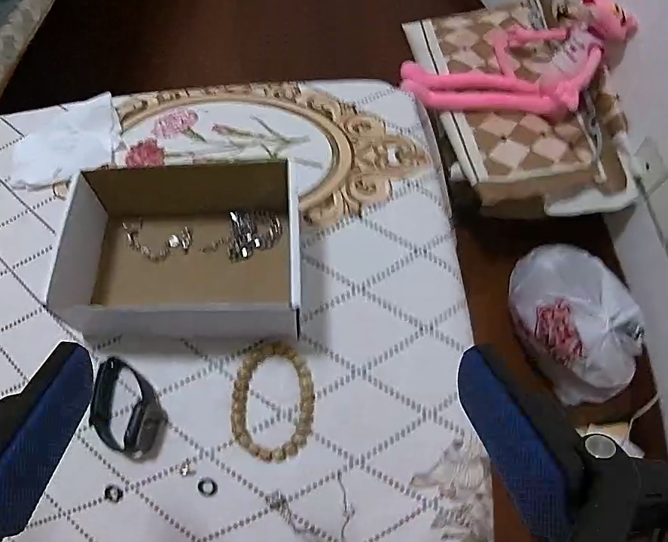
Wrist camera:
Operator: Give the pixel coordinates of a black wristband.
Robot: (127, 418)
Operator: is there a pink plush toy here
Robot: yes
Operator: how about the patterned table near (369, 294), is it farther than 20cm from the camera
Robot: yes
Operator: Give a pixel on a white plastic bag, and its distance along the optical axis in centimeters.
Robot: (571, 316), 66cm
